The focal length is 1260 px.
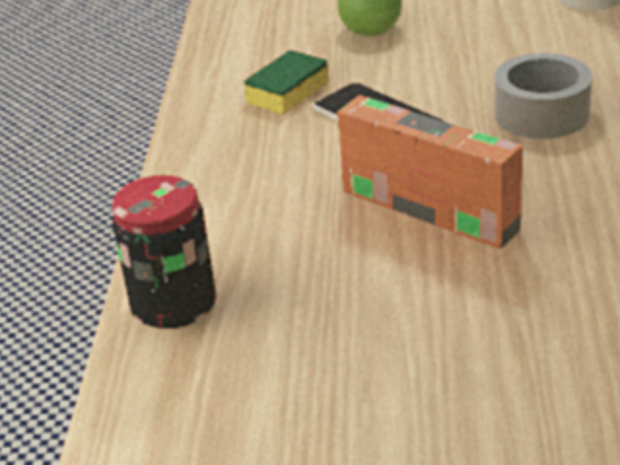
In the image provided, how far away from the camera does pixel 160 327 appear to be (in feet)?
3.711

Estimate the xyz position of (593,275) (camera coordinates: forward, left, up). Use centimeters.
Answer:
(115.6, -25.7, -3.9)

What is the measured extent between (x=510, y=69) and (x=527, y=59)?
0.028 m

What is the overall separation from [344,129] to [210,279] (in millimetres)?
220

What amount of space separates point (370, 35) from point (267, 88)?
20.1cm

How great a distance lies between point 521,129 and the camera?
53.23 inches

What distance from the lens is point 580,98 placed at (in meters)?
1.335

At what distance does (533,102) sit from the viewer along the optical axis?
1327mm

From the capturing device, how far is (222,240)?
1.245 meters

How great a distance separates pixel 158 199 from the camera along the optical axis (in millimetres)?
1093

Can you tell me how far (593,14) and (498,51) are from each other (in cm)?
14.8

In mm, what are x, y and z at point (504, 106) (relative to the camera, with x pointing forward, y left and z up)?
(1355, -207, 135)

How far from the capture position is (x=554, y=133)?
4.416 feet

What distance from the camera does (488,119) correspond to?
4.564ft

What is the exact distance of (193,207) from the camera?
1086 mm

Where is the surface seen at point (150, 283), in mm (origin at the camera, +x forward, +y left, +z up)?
(1102, 140, -44)
